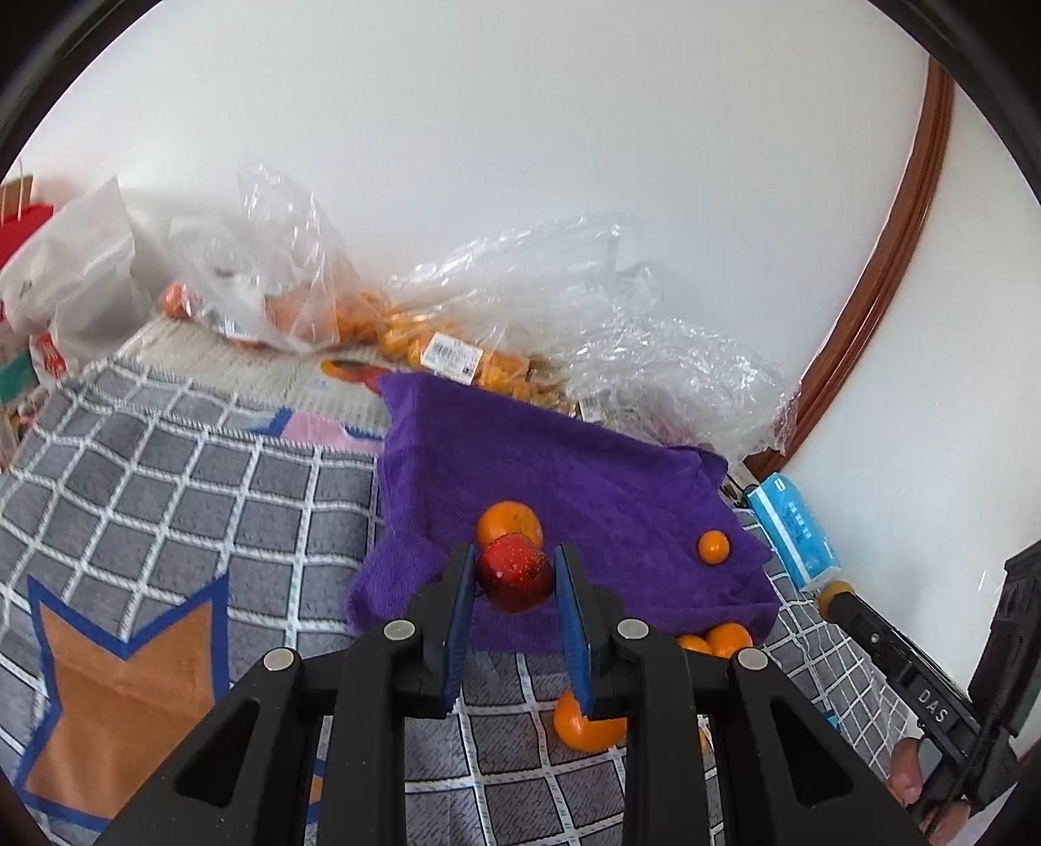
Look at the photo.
- Suppose a sound pulse were emitted from the camera. Which would it hit sooner, the blue tissue pack or the small orange at pixel (587, 735)?
- the small orange
- With the camera looking straight north, which compass direction, west or east, leads from the blue tissue pack toward the small orange at pixel (587, 735)?
- west
- Which arrow key, left or right, moves a cursor on this image from the red fruit at pixel (514, 574) toward the blue tissue pack?
- right
- Suppose the image is cut down the middle and the two halves trade places. Would the smaller orange at pixel (724, 638) then sit in the right-hand half?
- no
